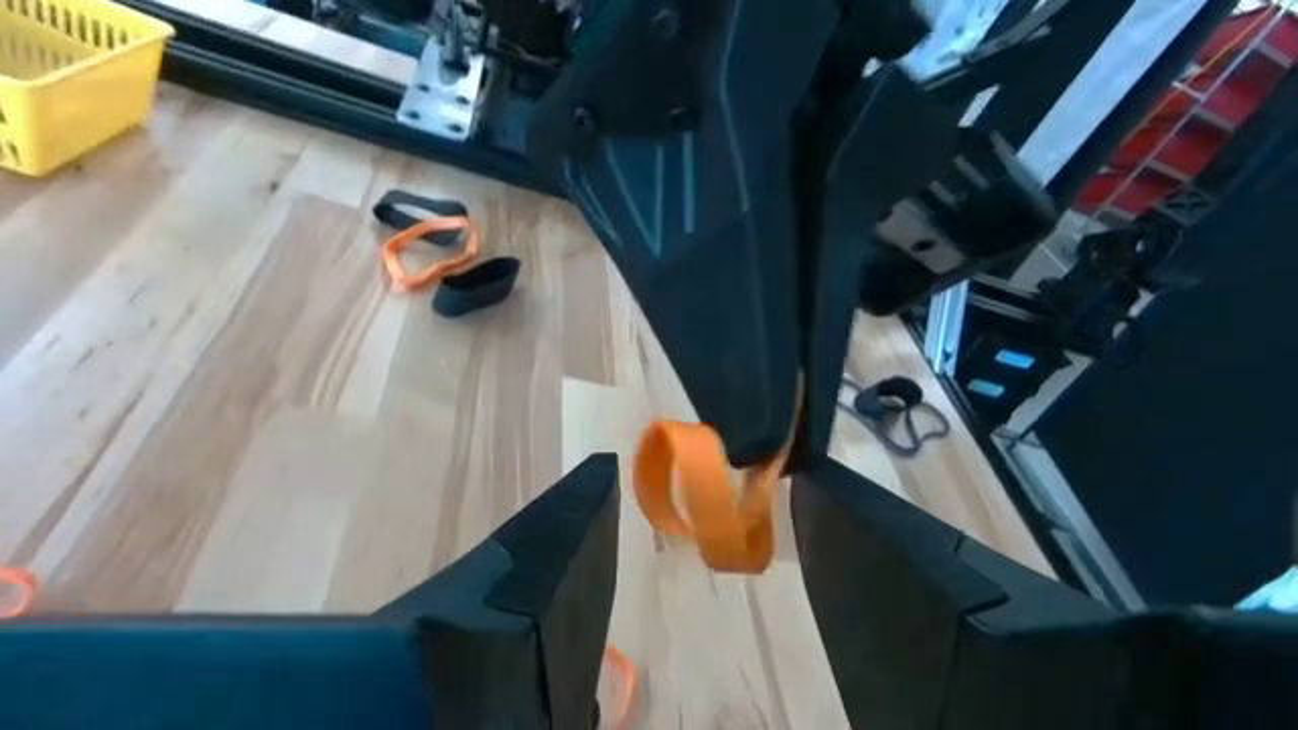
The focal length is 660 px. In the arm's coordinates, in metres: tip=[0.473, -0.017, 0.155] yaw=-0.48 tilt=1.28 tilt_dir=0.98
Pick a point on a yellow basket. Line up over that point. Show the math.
Yellow basket: pixel (88, 67)
Where the gripper would land: (714, 485)
Offset right in the picture ≈ -0.269 m
Offset up in the picture ≈ 0.261 m
Picture right, in the arm's axes = (cos(yaw), sin(yaw)) = (cos(-0.48), sin(-0.48)) = (0.887, -0.462)
Picture up, in the arm's axes = (-sin(yaw), cos(yaw)) = (0.462, 0.887)
Move = offset right * picture right + offset up * picture up = -0.269 * (0.887, -0.462) + 0.261 * (0.462, 0.887) = (-0.118, 0.356) m
New position = tip + move = (0.473, -0.017) + (-0.118, 0.356) = (0.355, 0.339) m
Distance to move = sqrt((-0.118)^2 + 0.356^2) = 0.375 m
Lined up before the move (within 0.02 m)? 0.375 >= 0.02, so no
